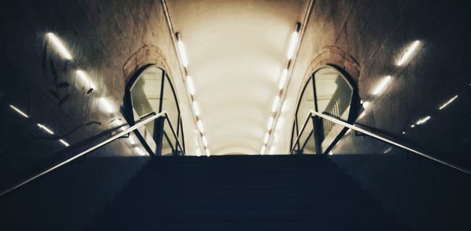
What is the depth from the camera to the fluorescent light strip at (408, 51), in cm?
333.6
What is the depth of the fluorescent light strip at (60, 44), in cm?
284.1
